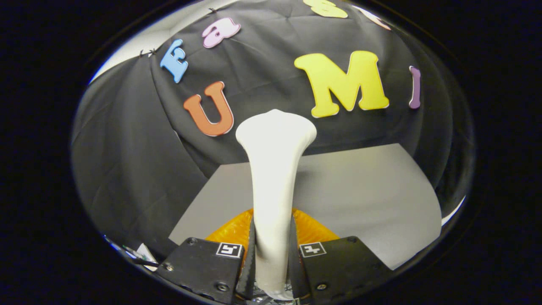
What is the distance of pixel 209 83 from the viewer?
1.592ft

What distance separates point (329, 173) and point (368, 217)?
0.140m

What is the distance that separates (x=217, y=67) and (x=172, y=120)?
1.618ft

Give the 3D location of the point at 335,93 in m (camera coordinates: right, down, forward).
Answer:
(0.240, -0.281, 0.448)

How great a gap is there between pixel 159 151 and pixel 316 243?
38.05 inches

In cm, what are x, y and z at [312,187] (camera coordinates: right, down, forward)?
(7.2, 7.2, 25.0)

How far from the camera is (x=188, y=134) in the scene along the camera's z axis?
2.276 ft

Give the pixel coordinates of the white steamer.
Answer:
(272, 178)

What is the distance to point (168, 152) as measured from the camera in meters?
0.696

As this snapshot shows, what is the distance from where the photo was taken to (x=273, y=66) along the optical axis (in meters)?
0.410

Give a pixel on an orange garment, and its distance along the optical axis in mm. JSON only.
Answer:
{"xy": [231, 231], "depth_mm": 88}

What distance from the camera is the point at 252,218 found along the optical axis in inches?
4.60

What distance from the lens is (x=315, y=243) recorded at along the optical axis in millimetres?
67

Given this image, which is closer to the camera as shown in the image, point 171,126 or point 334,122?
point 334,122

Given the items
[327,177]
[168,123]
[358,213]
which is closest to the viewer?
[358,213]

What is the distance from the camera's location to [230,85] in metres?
0.490

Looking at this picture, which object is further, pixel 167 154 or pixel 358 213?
pixel 167 154

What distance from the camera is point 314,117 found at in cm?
53.4

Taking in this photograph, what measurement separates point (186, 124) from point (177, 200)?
2.062 ft
